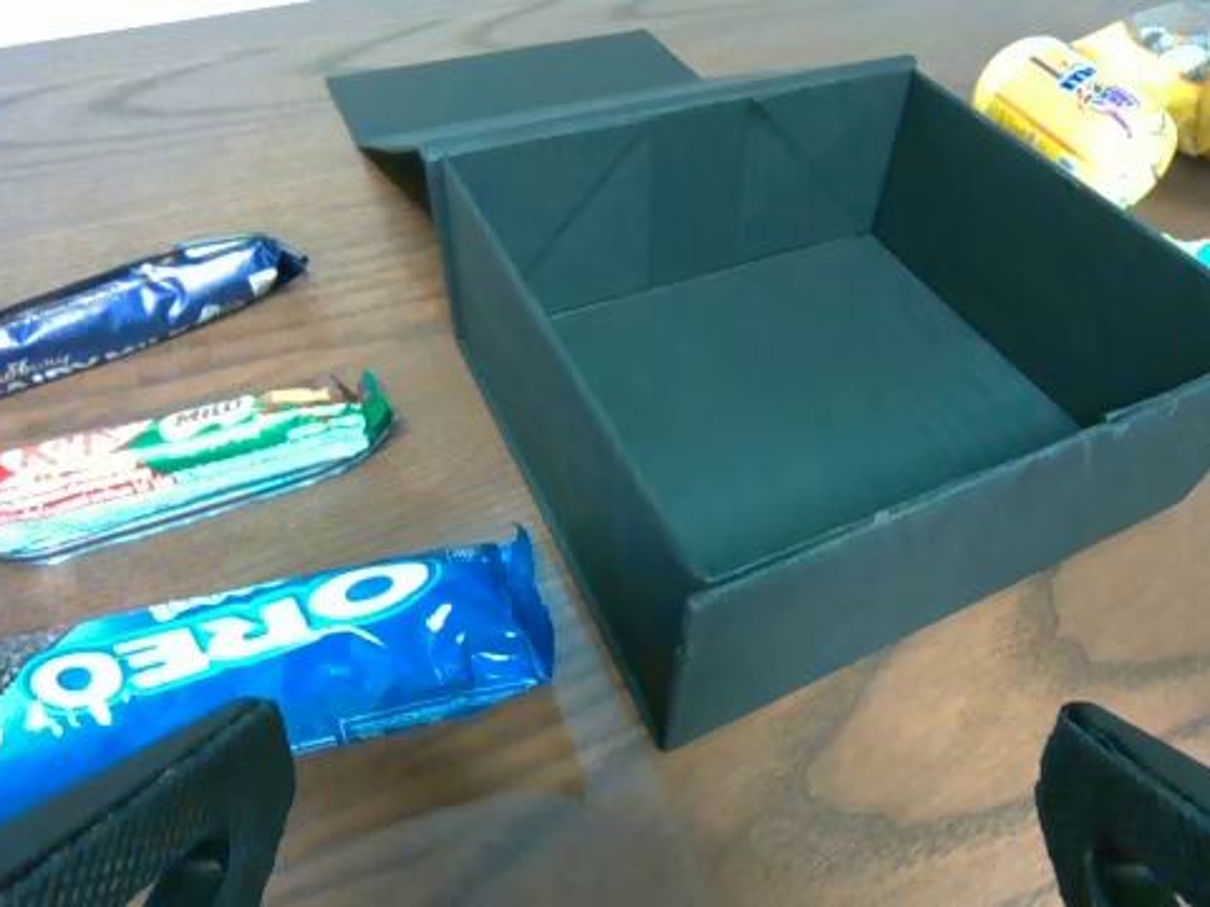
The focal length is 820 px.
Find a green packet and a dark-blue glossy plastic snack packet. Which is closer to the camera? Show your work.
Green packet: pixel (89, 490), depth ≈ 23.7 cm
Dark-blue glossy plastic snack packet: pixel (107, 316), depth ≈ 28.9 cm
Depths: 23.7 < 28.9
Answer: green packet
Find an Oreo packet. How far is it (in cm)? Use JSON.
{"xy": [386, 643], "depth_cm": 19.7}
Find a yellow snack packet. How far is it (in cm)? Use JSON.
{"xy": [1203, 54], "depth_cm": 44.5}
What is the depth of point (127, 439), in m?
0.244
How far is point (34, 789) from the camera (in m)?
0.178
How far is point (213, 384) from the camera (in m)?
0.298
